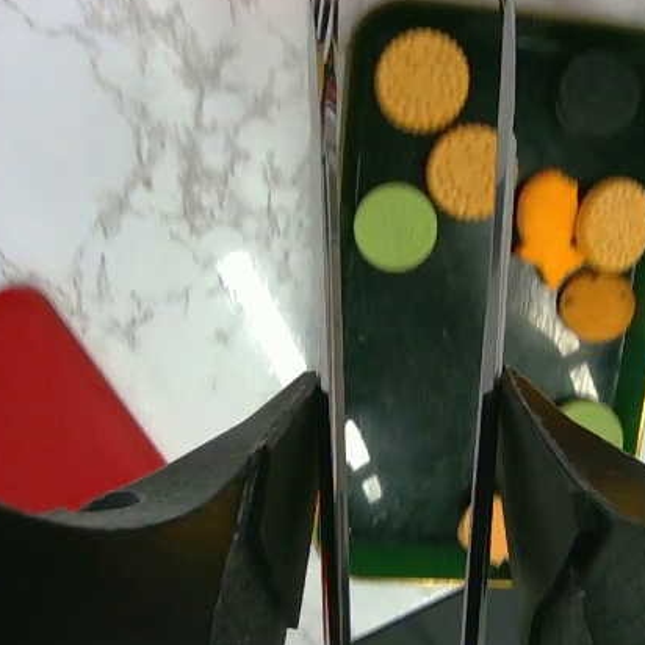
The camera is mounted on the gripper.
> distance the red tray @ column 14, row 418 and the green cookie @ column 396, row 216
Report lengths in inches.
The distance from the red tray @ column 14, row 418 to the green cookie @ column 396, row 216 is 9.2 inches.
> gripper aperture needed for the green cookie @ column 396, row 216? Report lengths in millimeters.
The width across the green cookie @ column 396, row 216 works out to 43 millimeters.
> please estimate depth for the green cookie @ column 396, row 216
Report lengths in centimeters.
The camera is separated from the green cookie @ column 396, row 216 by 32.4 centimeters.
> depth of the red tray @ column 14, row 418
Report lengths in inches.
The depth of the red tray @ column 14, row 418 is 12.9 inches.
